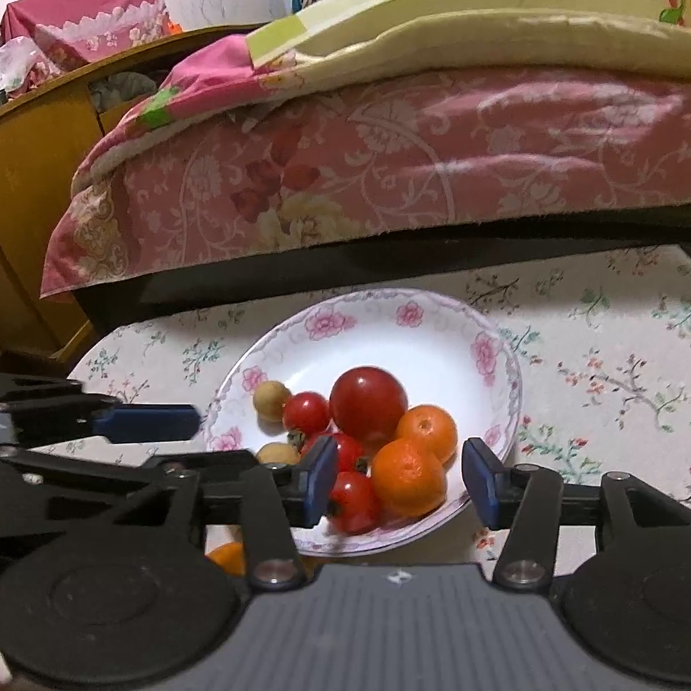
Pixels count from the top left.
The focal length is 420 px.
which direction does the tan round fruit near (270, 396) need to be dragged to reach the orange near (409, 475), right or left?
Right

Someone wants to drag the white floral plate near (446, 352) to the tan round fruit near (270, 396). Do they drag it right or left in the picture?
Left

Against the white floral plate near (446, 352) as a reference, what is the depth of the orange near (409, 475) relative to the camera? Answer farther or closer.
Closer

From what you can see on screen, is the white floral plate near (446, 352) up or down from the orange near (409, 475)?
Up

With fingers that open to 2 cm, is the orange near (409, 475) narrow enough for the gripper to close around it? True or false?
False

